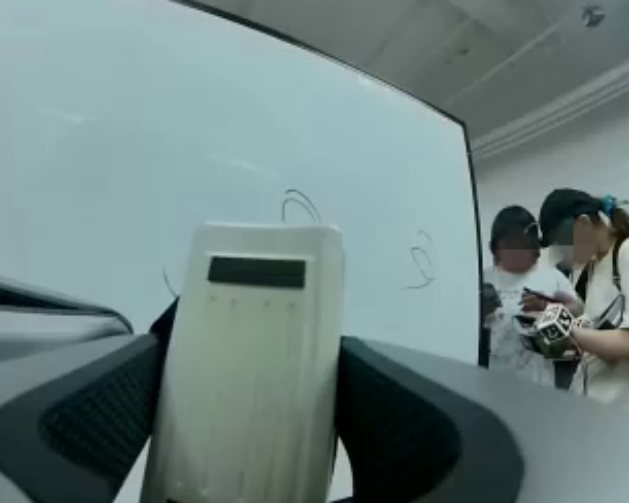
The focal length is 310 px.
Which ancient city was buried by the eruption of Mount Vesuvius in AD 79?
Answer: Pompeii was buried by that eruption, along with nearby towns such as Herculaneum.
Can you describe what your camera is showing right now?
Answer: My gripper is holding a pale ridged object in front of a whiteboard with a few dark pen marks, while two people stand off to the right.
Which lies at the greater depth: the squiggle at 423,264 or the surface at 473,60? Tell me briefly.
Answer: The surface at 473,60.
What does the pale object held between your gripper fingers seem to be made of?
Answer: Probably plastic
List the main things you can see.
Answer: Gripper fingers, pale ridged object, whiteboard, pen marks, two people, ceiling
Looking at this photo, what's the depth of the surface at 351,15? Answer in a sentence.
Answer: The depth is 165.5 centimeters.
